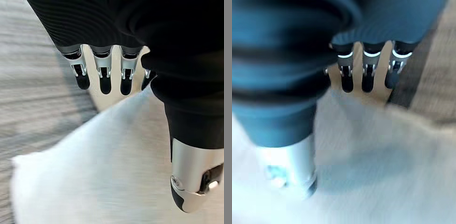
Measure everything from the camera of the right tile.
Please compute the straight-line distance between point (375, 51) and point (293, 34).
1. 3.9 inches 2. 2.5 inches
1. 3.9 inches
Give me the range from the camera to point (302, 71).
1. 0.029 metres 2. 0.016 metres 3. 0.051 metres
3. 0.051 metres
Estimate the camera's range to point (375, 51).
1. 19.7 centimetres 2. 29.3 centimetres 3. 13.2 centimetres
3. 13.2 centimetres
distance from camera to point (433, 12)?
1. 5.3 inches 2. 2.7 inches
2. 2.7 inches
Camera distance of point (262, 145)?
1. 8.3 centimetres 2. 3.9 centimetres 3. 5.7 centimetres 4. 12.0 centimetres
3. 5.7 centimetres
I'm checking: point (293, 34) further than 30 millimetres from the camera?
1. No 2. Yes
2. Yes
